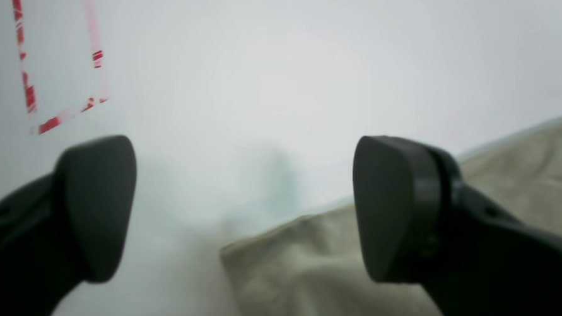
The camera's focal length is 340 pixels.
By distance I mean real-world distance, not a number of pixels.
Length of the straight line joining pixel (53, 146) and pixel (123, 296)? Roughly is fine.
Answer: 0.13m.
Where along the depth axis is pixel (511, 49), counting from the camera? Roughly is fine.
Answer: 0.17m.
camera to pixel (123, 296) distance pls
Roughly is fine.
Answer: 0.20m.
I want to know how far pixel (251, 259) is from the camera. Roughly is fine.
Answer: 0.18m.
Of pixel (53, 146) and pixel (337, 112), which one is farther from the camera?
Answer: Pixel (53, 146).
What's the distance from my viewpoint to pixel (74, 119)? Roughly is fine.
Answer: 0.25m.
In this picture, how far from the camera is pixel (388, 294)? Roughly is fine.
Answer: 0.15m.
